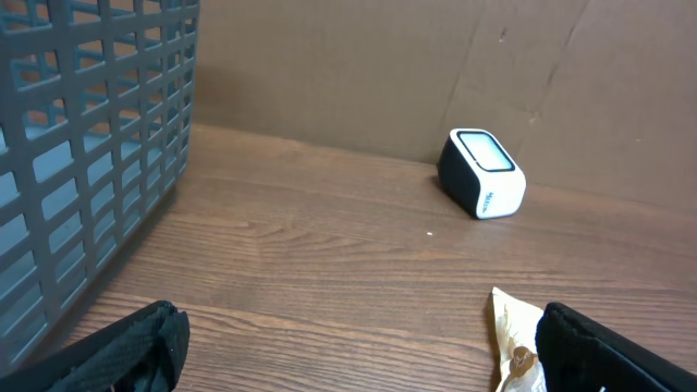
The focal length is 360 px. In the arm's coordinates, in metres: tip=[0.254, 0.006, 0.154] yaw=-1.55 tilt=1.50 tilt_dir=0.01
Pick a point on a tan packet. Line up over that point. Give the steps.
Tan packet: pixel (516, 315)
Spot straight below the gripper: below the picture
Offset right in the picture ~ 0.172 m
Offset up in the picture ~ 0.144 m
Picture right, in the arm's axes = (cos(yaw), sin(yaw)) = (cos(-1.55), sin(-1.55)) = (0.021, -1.000)
Picture up, in the arm's axes = (-sin(yaw), cos(yaw)) = (1.000, 0.021)
Move = offset right * picture right + offset up * picture up = 0.172 * (0.021, -1.000) + 0.144 * (1.000, 0.021) = (0.148, -0.169) m
Goal = tip + move = (0.254, 0.006) + (0.148, -0.169) = (0.402, -0.163) m
Length of the move = sqrt(0.148**2 + (-0.169)**2) = 0.225 m
Lined up before the move (within 0.02 m)? 0.225 >= 0.02, so no
